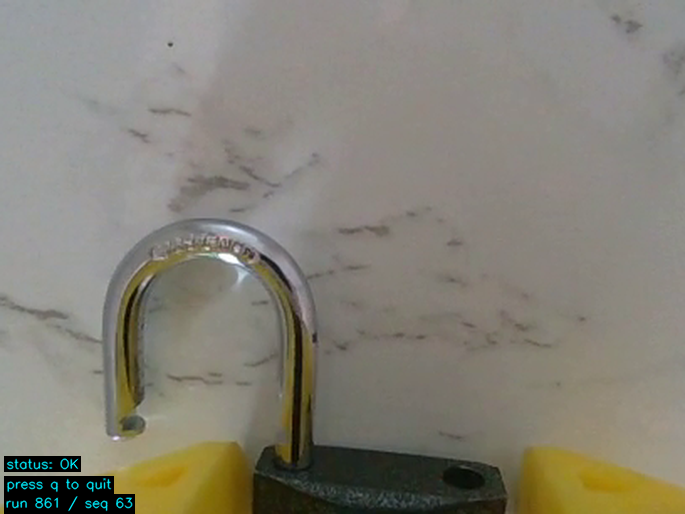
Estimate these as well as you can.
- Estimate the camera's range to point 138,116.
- approximately 8.2 cm
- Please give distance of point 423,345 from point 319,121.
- approximately 3.2 cm
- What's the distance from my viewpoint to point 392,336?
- approximately 8.7 cm
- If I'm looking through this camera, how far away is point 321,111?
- approximately 8.1 cm
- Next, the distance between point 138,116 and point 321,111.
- approximately 2.2 cm
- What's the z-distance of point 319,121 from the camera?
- approximately 8.2 cm
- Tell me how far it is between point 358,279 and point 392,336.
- approximately 0.9 cm
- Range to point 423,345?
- approximately 8.7 cm
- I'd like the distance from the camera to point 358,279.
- approximately 8.6 cm
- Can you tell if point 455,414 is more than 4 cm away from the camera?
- yes
